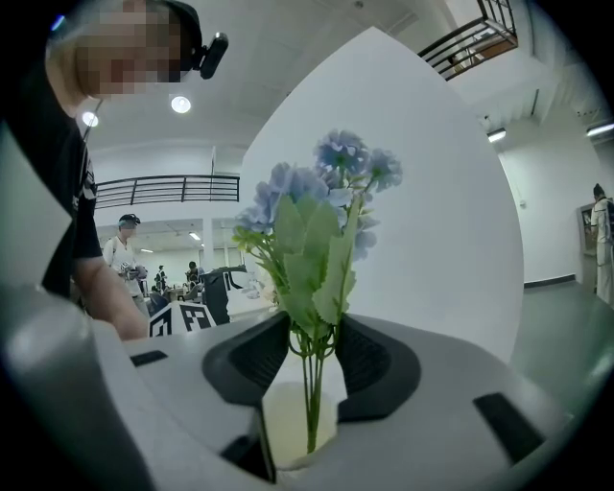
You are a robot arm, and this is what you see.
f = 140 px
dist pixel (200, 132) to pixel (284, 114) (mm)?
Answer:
4332 millimeters
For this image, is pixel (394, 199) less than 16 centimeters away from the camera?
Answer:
no
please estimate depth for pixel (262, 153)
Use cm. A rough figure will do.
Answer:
164 centimeters
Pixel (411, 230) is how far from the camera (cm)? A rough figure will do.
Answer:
35 centimeters
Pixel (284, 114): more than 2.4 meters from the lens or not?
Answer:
no
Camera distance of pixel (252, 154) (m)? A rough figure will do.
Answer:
2.16 meters
